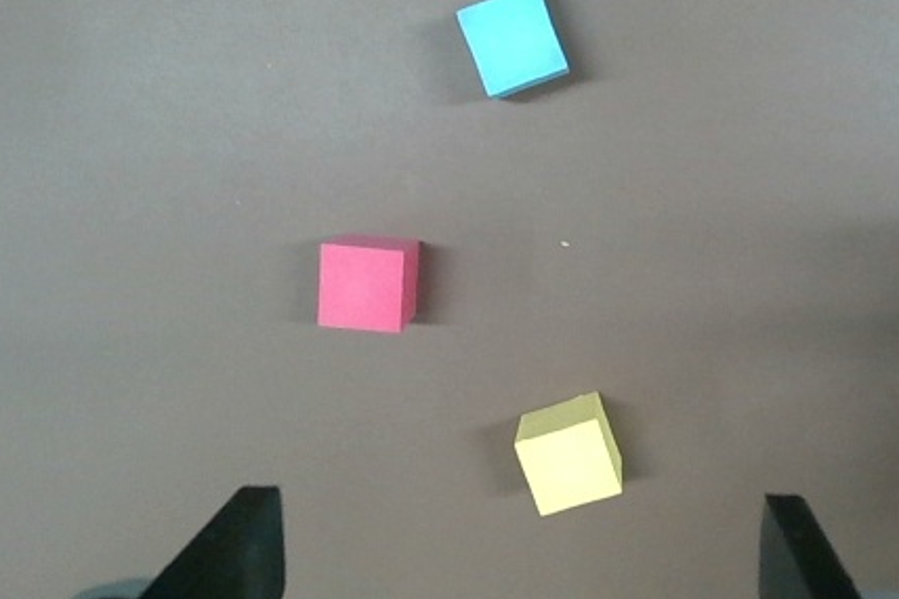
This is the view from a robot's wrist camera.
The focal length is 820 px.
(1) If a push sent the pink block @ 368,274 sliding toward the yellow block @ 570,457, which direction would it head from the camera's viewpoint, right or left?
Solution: right
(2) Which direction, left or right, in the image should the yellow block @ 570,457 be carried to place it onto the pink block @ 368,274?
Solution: left
